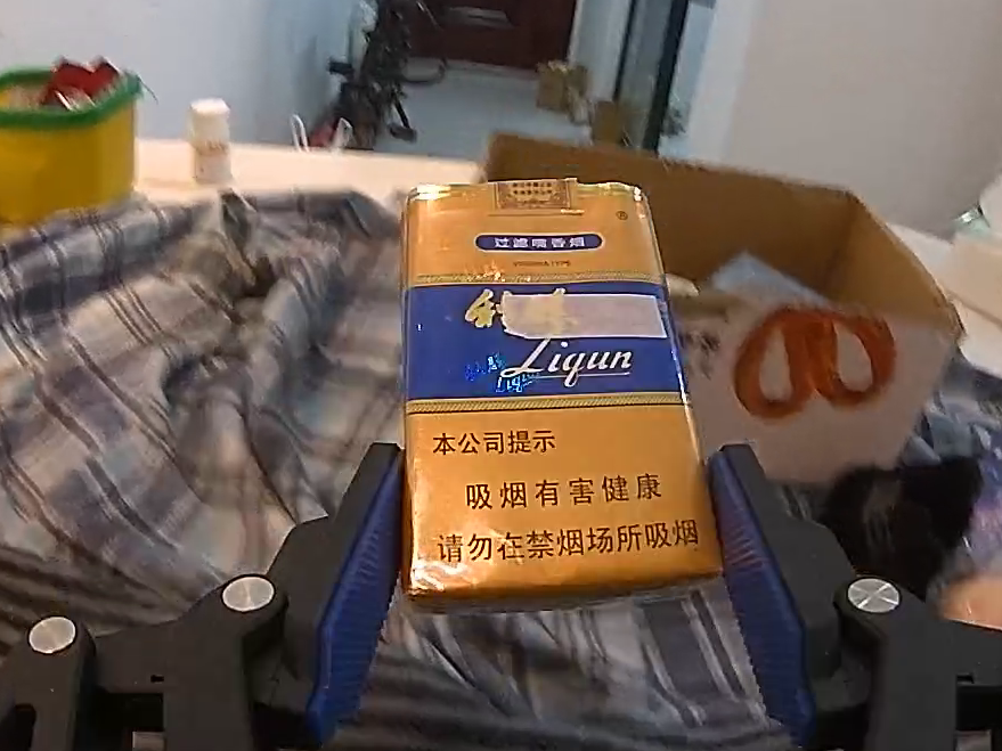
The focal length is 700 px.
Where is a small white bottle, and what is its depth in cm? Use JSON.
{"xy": [209, 127], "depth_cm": 48.0}
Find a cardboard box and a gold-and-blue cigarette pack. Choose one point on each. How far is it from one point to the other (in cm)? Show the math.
Cardboard box: at (830, 380), depth ~ 26.6 cm
Gold-and-blue cigarette pack: at (551, 451), depth ~ 11.5 cm
Gap across the image ~ 11.1 cm
Depth gap = 26.6 - 11.5 = 15.1 cm
Distance = sqrt(gap across the image**2 + depth gap**2) = sqrt(11.1**2 + 15.1**2) = 18.7 cm
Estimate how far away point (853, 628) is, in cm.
7.0
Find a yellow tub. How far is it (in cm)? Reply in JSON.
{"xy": [32, 163], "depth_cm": 35.8}
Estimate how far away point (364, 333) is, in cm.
35.4
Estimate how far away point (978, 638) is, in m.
0.068
